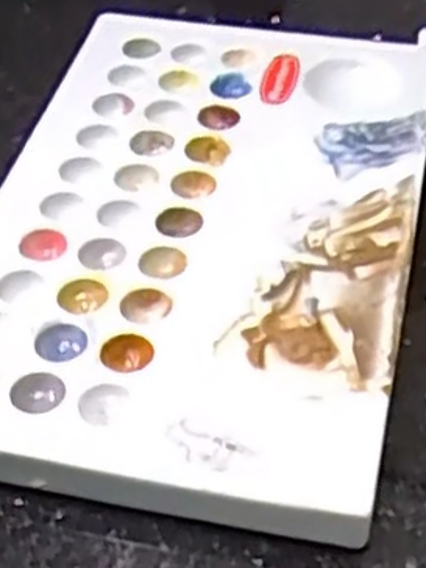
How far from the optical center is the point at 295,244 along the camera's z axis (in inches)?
8.53

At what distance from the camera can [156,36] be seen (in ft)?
0.92

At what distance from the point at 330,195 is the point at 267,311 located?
0.133 ft

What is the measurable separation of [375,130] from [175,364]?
8.8cm

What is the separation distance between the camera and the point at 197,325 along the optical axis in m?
0.20

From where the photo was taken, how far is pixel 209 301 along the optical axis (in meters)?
0.20

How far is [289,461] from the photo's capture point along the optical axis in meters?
0.17

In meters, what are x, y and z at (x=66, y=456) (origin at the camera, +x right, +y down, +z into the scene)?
(-0.026, 0.031, 0.175)

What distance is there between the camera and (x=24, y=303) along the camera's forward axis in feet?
0.67

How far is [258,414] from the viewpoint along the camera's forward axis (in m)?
0.18

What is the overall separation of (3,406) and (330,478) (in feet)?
0.20

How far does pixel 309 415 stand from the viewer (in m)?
0.18

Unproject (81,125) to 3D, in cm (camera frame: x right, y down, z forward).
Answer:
(-3.2, -3.8, 25.1)

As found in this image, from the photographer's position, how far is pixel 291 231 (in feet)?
0.72

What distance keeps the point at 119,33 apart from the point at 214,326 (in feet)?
0.37

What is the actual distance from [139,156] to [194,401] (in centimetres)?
8.2

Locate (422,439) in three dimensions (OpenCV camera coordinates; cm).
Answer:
(4.1, 3.0, 19.1)

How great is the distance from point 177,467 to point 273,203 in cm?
7.6
